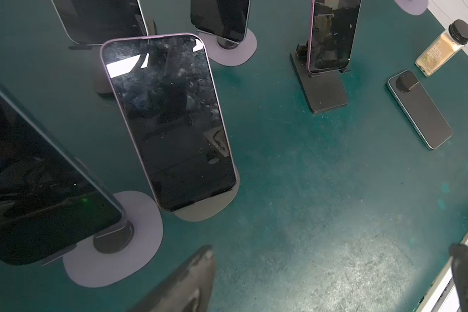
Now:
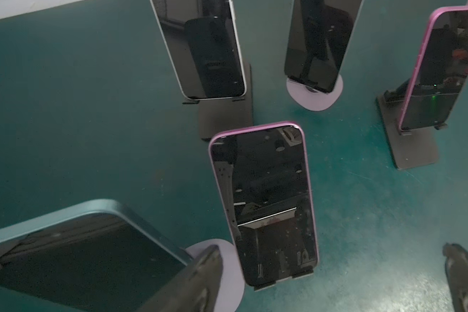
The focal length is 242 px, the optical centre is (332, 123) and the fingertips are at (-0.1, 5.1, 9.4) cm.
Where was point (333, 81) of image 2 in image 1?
[242, 30]
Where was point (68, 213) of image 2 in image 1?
out of view
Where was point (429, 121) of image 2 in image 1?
[334, 66]
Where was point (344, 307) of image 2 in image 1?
[272, 233]
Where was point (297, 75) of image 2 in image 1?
[206, 26]
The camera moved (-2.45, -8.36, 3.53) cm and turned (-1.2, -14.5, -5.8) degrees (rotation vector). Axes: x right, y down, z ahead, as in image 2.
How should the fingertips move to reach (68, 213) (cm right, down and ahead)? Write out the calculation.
Same point in image 1: out of view, so can't triangulate
Depth ≈ 11.8 cm
Right of the camera ≈ -13.0 cm
Down from the camera ≈ 4.2 cm
Offset = (right, down, depth) - fingertips = (-13.0, 4.2, 11.8) - (-0.1, 5.1, 9.4) = (-12.9, -0.9, 2.4) cm
Between the fingers? no
